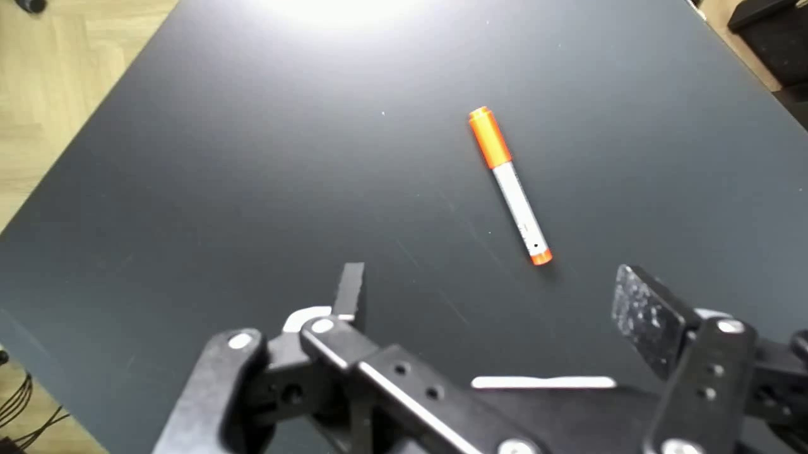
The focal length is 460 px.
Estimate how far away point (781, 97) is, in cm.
93.4
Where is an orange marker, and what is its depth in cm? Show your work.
Position in the image: (519, 205)
Opposite edges: (476, 109), (543, 264)
Apparent size = √((543 − 476)² + (264 − 109)²) = 169 px
Actual size ≈ 14.1 cm
Depth = focal length × actual size / apparent size = 460 × 14.1 / 169 = 38.4 cm
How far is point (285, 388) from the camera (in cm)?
11.2
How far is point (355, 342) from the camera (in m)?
0.11
